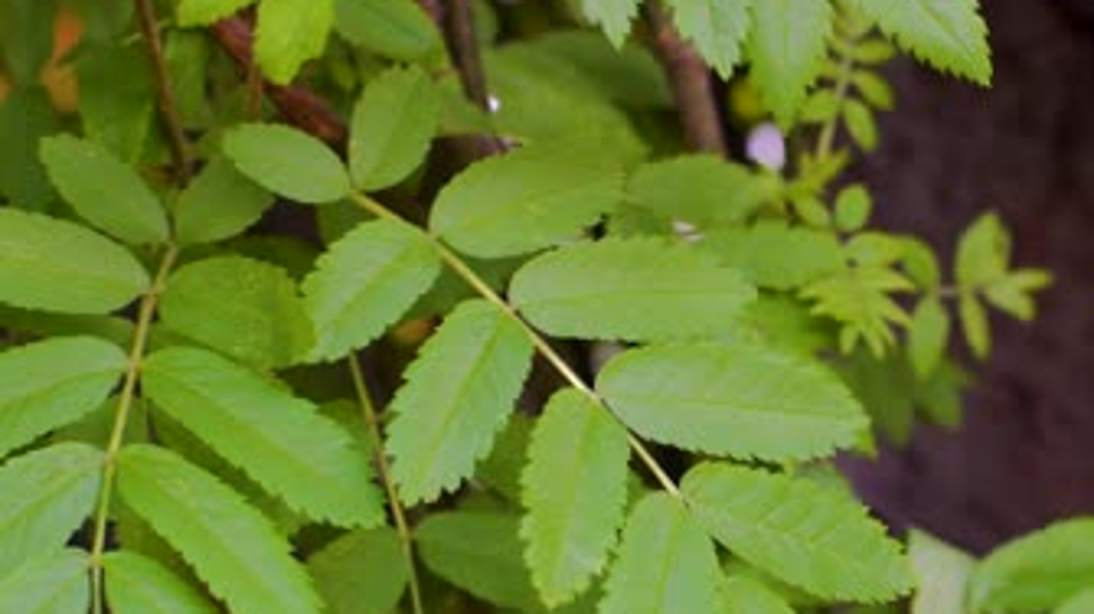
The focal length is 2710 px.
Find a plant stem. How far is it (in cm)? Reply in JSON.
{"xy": [413, 576], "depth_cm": 44.8}
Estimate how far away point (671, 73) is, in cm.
57.4
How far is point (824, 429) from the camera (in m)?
0.419
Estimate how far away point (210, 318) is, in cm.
43.0
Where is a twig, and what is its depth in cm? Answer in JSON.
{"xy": [687, 80], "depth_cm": 57.5}
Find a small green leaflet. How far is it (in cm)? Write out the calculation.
Position in the image: (733, 400)
Edge pixels: (599, 380), (867, 422)
Apparent size = sqrt((867 - 599)^2 + (422 - 380)^2) = 271 px
True size: about 4.2 cm
Distance from the camera = focal length * true size / apparent size = 2710 * 4.2 / 271 = 42.0 cm
